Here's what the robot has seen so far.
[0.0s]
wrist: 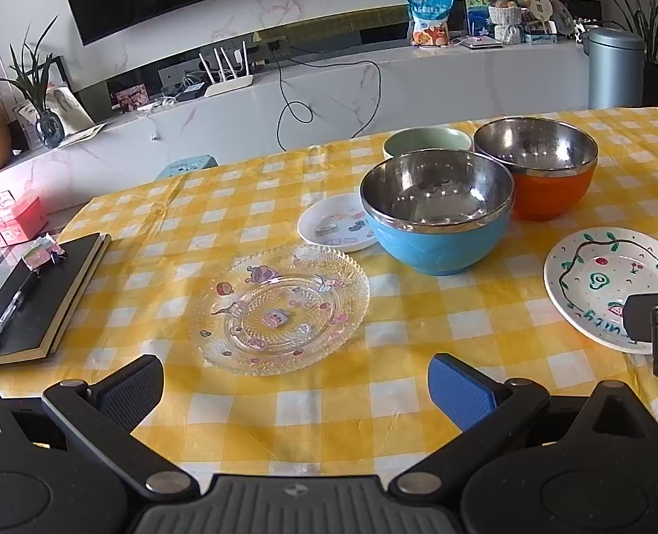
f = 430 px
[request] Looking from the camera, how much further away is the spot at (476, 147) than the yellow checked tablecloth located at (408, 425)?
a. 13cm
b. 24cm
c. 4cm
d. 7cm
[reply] a
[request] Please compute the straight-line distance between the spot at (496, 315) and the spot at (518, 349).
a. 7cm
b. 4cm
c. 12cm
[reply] b
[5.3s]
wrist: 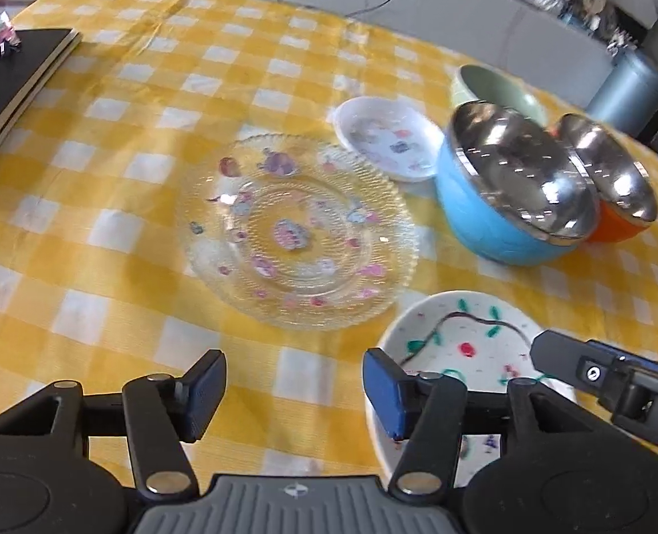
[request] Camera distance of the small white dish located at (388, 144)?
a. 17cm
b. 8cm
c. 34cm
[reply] c
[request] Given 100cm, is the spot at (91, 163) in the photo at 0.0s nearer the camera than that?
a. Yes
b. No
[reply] b
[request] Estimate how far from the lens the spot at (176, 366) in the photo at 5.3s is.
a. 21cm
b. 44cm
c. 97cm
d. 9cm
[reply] a
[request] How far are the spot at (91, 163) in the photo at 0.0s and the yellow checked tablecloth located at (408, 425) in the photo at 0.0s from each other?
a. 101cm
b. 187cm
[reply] b
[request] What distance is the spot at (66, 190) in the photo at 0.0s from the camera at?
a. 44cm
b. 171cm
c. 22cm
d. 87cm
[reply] b
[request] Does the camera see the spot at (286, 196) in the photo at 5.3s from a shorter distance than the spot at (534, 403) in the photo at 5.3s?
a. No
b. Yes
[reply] a
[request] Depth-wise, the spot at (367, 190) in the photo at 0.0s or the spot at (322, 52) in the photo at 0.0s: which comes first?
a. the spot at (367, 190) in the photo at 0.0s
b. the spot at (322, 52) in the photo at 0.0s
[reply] a
